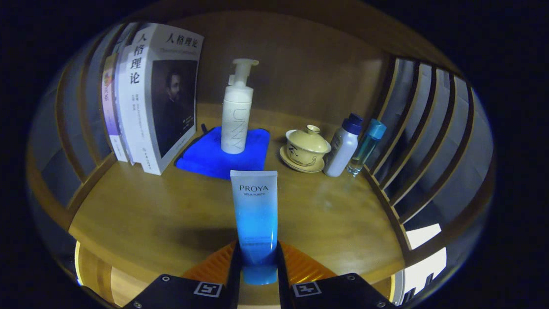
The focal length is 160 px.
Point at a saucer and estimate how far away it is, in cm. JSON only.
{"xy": [315, 168], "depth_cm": 27.1}
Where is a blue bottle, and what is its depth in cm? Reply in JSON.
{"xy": [374, 133], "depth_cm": 23.1}
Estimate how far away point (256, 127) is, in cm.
34.0
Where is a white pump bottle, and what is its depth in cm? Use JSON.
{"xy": [239, 93], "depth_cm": 19.3}
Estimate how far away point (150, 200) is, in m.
0.182
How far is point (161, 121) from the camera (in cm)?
18.6
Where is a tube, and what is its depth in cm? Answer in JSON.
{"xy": [254, 183], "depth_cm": 11.0}
